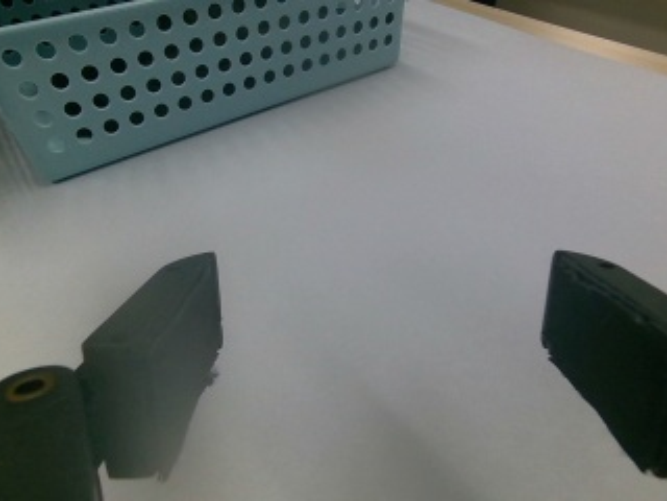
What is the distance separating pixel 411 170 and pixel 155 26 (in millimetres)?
159

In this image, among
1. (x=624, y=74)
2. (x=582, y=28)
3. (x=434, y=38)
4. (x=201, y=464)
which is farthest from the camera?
(x=582, y=28)

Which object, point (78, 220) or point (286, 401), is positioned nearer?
point (286, 401)

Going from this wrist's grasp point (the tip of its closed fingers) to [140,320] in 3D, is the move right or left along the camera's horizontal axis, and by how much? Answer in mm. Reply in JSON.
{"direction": "left", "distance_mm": 41}

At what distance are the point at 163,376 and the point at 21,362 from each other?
0.148 m

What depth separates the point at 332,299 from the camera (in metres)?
0.195

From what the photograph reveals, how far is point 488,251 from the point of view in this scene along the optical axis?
211mm

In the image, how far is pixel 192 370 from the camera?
8.3 centimetres

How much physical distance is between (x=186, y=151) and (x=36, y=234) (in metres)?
0.096

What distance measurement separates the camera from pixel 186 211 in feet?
0.794

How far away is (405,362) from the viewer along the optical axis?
0.564 ft

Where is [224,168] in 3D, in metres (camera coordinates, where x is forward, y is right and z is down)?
(0.270, -0.065, -0.049)

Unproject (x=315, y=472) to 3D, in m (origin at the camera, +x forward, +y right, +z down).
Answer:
(0.145, -0.006, 0.071)

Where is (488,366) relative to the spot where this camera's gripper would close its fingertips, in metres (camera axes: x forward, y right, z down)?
(0.056, 0.047, 0.037)

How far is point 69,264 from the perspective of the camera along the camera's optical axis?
218mm

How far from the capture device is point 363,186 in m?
0.251

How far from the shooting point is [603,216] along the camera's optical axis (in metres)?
0.224

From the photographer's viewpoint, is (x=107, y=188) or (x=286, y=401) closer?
(x=286, y=401)

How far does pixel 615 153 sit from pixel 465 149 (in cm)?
8.7

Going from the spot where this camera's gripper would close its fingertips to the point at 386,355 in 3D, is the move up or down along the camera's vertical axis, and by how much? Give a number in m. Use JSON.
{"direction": "down", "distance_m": 0.034}

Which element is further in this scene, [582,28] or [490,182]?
[582,28]

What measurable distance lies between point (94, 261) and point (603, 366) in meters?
0.214

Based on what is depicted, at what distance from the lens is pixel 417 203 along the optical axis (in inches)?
9.41

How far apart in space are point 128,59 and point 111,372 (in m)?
0.229

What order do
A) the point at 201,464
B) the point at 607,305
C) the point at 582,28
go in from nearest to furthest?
the point at 607,305 < the point at 201,464 < the point at 582,28

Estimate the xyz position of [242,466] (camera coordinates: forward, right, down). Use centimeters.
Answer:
(14.7, -2.9, 7.0)

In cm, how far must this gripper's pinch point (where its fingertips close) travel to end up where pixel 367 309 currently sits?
8.1
